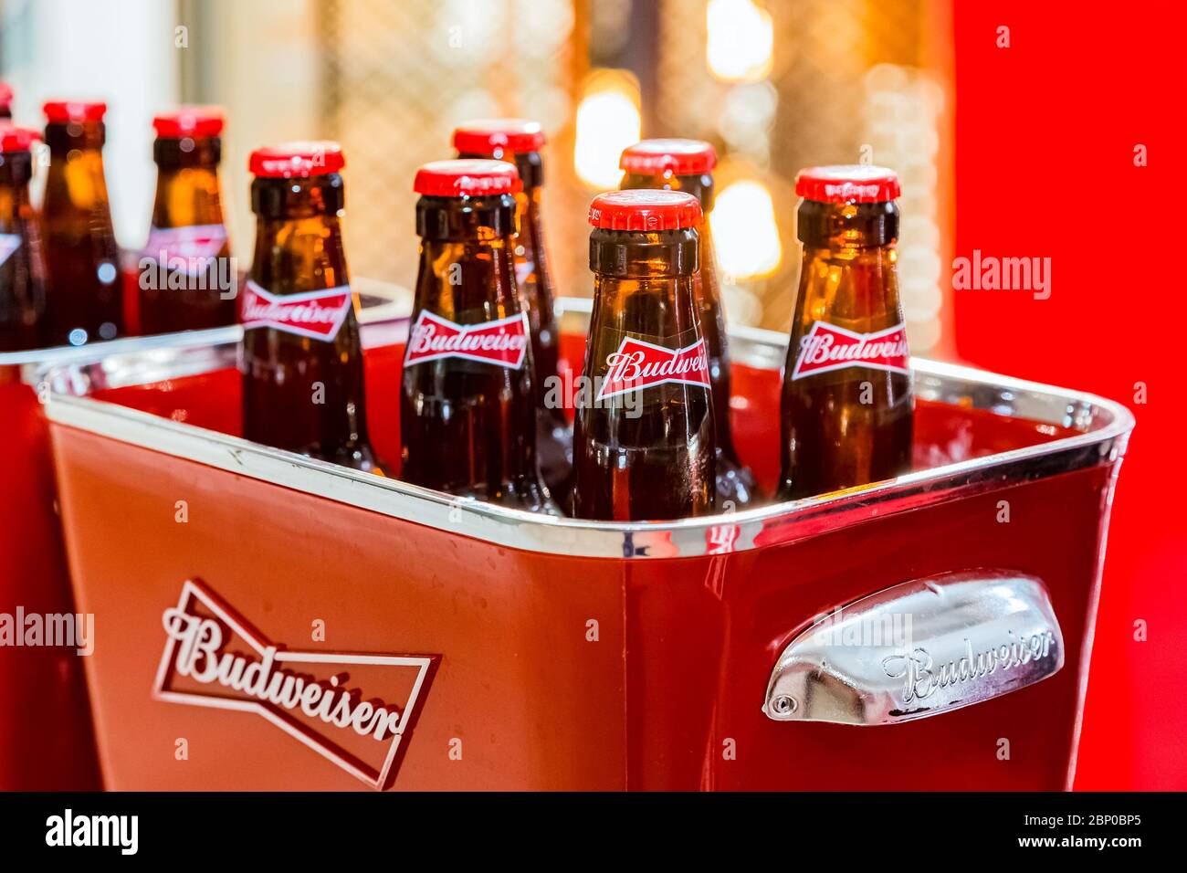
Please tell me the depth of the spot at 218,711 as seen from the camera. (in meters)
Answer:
0.643 m
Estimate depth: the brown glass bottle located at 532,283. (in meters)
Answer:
0.720 m
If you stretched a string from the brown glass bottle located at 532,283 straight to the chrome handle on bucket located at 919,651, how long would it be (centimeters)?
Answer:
21.5 cm
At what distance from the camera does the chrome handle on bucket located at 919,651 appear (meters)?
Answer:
0.573 m
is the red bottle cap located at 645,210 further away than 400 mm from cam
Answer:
yes
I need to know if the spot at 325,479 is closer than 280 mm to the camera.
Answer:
no
